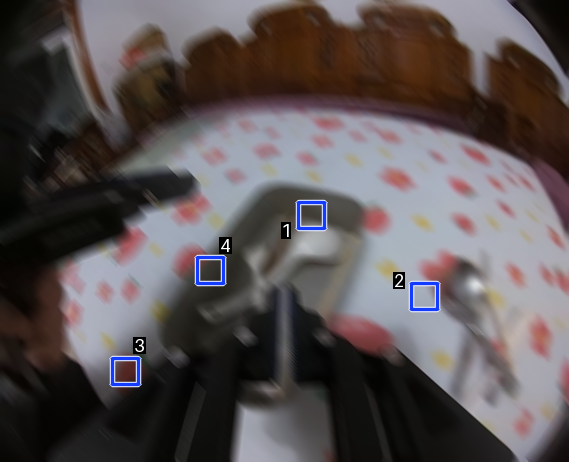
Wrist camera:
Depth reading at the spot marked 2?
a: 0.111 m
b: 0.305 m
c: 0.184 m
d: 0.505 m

c

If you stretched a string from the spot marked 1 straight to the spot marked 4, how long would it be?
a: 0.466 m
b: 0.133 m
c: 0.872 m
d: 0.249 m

b

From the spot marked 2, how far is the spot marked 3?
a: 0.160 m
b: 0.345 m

b

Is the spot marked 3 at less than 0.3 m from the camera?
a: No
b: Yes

b

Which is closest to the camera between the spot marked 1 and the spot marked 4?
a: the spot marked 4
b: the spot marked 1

a

